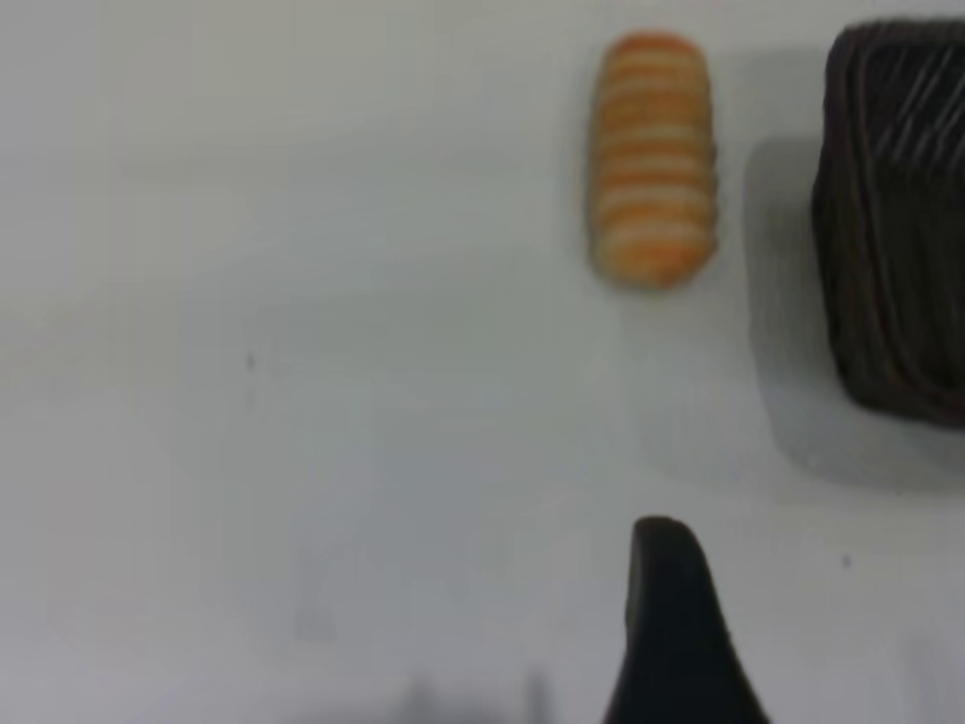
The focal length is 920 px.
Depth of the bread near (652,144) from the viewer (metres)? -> 0.466 metres
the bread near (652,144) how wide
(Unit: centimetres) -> 6.2 centimetres
